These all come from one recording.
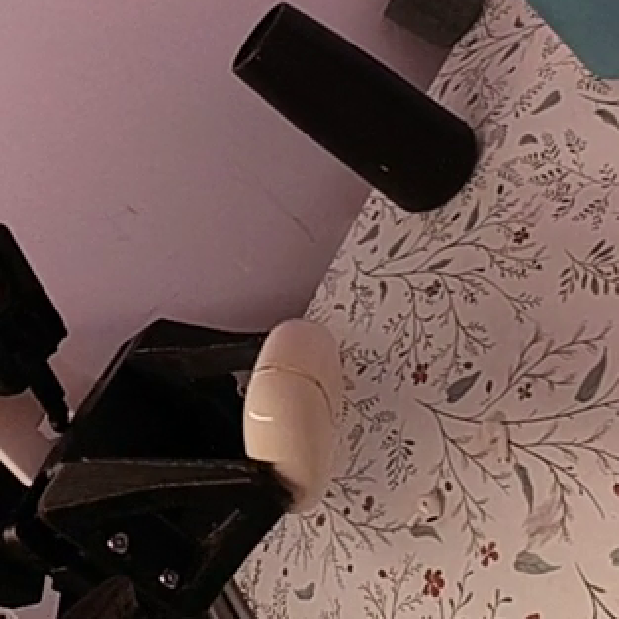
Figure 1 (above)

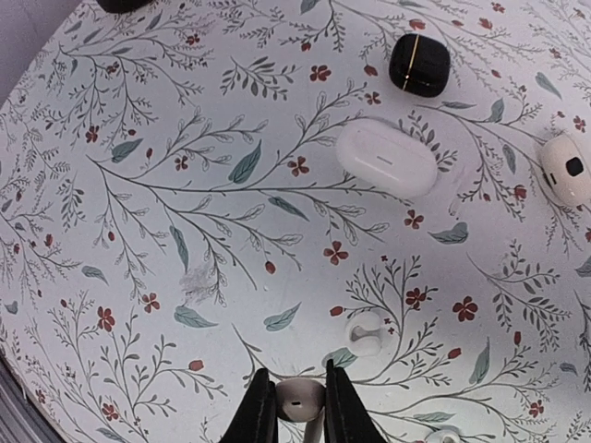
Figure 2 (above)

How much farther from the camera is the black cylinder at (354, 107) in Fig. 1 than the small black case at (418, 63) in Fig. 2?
33.9 cm
